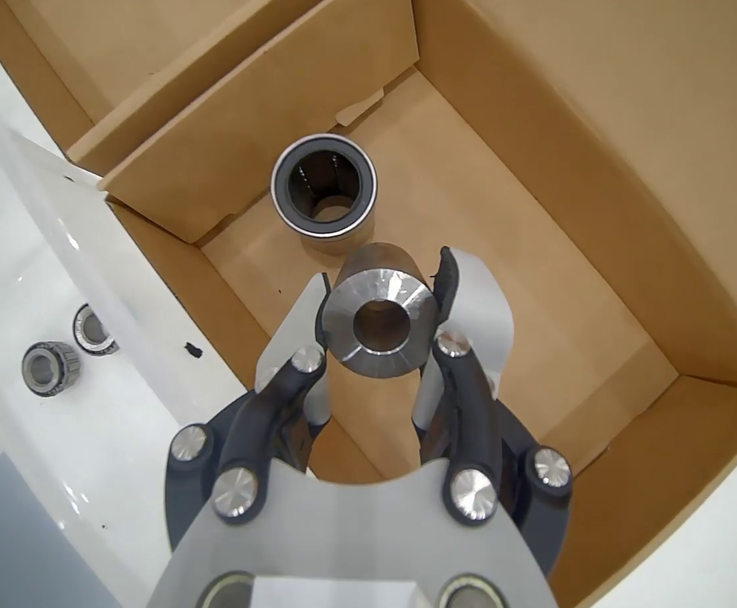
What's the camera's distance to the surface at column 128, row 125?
approximately 14.9 centimeters
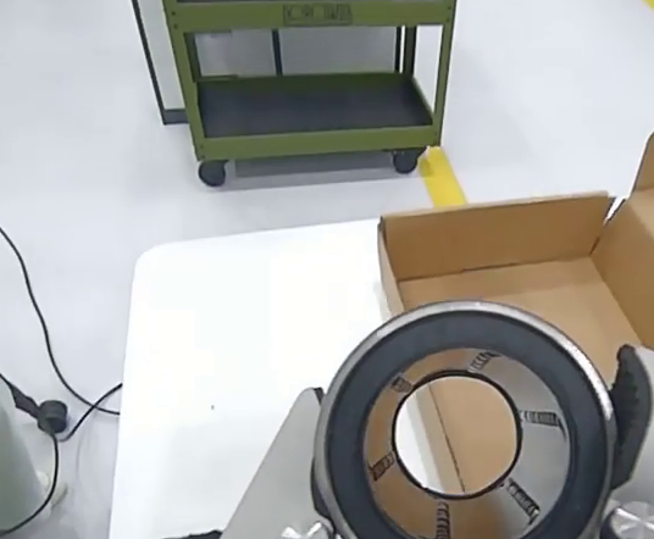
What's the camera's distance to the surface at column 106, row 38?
approximately 237.4 centimeters
